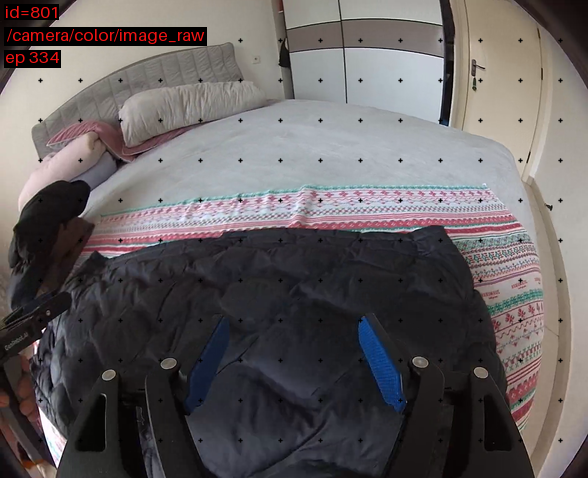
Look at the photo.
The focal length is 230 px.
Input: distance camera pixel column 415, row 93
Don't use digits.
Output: one thousand three hundred forty-two millimetres
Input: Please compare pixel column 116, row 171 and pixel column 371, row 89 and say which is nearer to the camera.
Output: pixel column 116, row 171
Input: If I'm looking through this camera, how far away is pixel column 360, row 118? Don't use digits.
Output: eight hundred thirty-nine millimetres
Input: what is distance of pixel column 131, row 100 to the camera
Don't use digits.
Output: seven hundred twenty-eight millimetres
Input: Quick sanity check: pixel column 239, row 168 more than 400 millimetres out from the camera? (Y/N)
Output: Y
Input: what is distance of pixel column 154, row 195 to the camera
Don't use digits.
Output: five hundred thirty-one millimetres
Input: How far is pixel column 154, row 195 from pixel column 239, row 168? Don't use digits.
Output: two hundred fifty-nine millimetres
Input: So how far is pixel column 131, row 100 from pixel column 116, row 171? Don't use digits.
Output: three hundred ninety-nine millimetres
